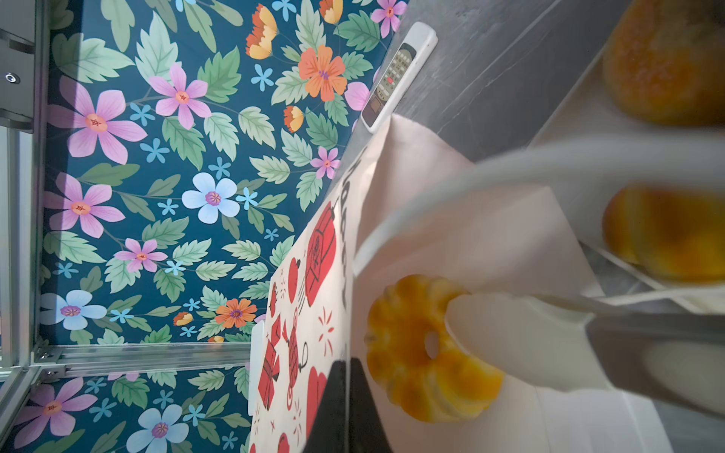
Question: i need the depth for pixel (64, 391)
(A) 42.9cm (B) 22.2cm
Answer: (A)

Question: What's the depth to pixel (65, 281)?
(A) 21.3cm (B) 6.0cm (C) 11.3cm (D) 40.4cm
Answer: (D)

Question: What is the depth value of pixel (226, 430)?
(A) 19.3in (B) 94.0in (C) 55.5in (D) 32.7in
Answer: (A)

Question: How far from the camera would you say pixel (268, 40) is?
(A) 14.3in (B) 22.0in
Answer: (A)

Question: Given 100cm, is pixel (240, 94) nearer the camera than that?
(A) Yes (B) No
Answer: (A)

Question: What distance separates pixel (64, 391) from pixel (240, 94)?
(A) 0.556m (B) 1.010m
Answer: (A)

